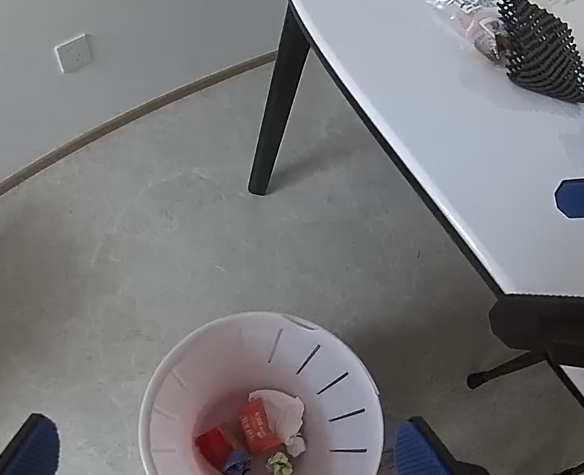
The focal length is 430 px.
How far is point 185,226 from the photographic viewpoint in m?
1.087

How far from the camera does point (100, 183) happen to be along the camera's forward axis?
3.662ft

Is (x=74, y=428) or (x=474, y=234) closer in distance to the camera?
(x=474, y=234)

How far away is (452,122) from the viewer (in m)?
0.330

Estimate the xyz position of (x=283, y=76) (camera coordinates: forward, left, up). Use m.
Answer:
(0.775, 0.007, 0.302)

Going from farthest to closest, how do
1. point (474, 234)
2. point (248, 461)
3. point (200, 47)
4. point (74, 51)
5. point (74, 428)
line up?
point (200, 47), point (74, 51), point (74, 428), point (248, 461), point (474, 234)

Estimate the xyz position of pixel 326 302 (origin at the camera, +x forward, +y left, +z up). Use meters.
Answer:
(1.042, -0.085, -0.156)

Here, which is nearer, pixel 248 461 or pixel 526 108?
pixel 526 108

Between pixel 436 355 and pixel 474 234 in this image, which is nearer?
pixel 474 234

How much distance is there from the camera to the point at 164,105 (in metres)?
1.292

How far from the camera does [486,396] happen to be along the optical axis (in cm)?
98.6

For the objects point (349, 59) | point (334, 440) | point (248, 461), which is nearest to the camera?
point (349, 59)

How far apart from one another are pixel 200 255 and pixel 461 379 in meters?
0.728

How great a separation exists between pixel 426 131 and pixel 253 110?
107.9 centimetres

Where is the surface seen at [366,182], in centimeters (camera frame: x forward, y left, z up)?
(124.5, -21.6, 16.1)

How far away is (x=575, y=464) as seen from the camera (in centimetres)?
93.3

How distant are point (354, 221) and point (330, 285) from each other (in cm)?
20.6

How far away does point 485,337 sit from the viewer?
1069 millimetres

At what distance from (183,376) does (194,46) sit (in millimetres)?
1045

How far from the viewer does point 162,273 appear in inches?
39.92

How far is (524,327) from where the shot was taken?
10.7cm

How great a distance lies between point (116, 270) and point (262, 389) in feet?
1.917

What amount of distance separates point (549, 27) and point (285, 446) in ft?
2.128
